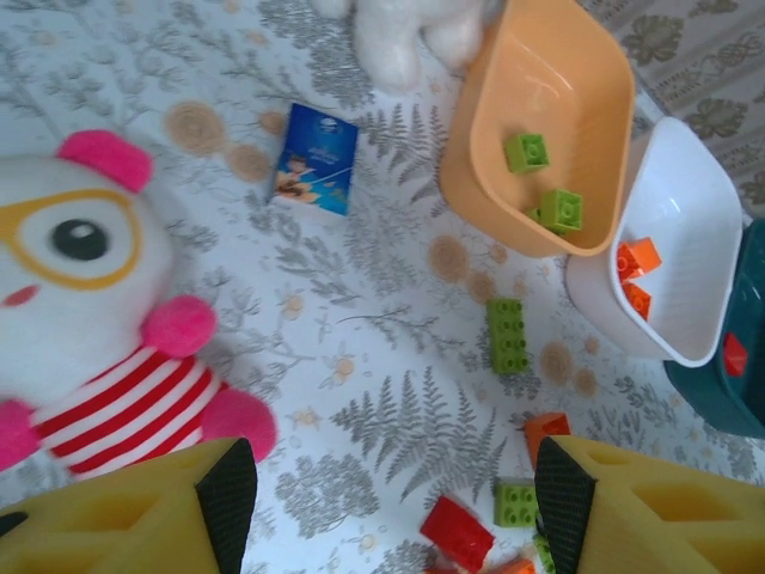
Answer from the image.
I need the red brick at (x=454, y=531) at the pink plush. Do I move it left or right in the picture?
left
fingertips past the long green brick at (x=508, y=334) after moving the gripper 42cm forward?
yep
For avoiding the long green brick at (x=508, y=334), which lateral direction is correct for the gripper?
left
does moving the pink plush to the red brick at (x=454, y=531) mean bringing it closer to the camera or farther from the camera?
farther
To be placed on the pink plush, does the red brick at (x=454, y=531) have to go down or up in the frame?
up
